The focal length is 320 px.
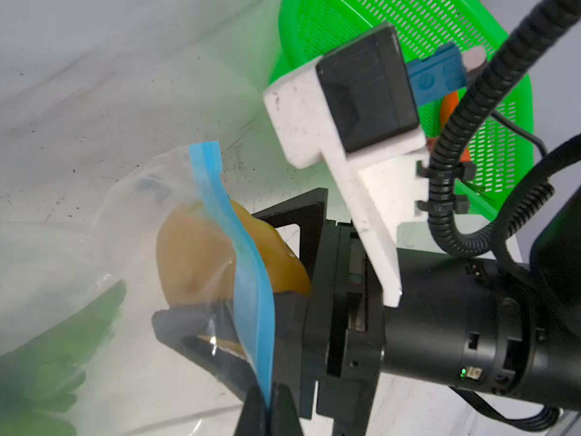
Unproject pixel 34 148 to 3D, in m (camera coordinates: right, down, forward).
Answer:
(-0.195, -0.049, 0.235)

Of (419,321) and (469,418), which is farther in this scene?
(469,418)

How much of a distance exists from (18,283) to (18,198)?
57 millimetres

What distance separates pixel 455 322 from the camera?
0.135 metres

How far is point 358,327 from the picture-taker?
4.64 inches

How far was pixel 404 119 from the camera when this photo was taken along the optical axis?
0.105m

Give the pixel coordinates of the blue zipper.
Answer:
(250,287)

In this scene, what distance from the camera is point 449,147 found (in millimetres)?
116

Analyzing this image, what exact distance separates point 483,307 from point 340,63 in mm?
106

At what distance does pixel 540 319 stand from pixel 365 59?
0.377 ft

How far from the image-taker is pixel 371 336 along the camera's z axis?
0.112m

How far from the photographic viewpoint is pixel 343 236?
15.6cm

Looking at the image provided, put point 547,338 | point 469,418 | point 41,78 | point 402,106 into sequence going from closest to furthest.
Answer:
1. point 402,106
2. point 547,338
3. point 41,78
4. point 469,418

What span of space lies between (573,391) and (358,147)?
0.121 metres

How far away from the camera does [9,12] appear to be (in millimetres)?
241

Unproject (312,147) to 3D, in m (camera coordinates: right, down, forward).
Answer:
(0.007, -0.023, 0.113)

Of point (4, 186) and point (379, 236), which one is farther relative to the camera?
point (4, 186)

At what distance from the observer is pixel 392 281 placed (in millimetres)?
126
